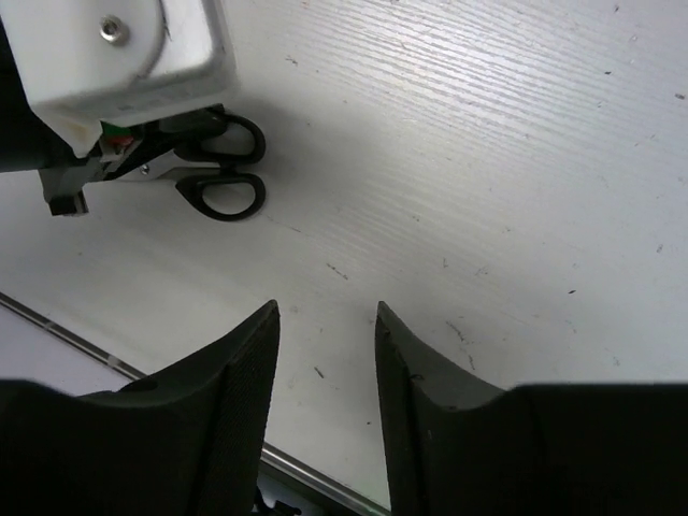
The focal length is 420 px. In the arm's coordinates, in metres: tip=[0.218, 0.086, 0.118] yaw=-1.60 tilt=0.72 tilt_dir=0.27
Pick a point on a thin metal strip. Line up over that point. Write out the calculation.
Thin metal strip: pixel (273, 457)
Spot straight below the gripper: (381, 256)
Gap right in the image ≈ -0.077 m
Gap up in the image ≈ -0.156 m
Image right, in the arm's axes = (cos(yaw), sin(yaw)) = (cos(-1.60), sin(-1.60)) = (-0.029, -1.000)
Image up, in the arm's axes = (-sin(yaw), cos(yaw)) = (1.000, -0.029)
Move = gap right · image right + gap up · image up = -0.077 · (-0.029, -1.000) + (-0.156) · (1.000, -0.029) = (-0.154, 0.082) m
Target = tip + move = (0.218, 0.086) + (-0.154, 0.082) = (0.064, 0.168) m
Length of the move = √((-0.154)² + 0.082²) = 0.174 m
Lined up already (within 0.02 m)? 0.174 ≥ 0.02, so no
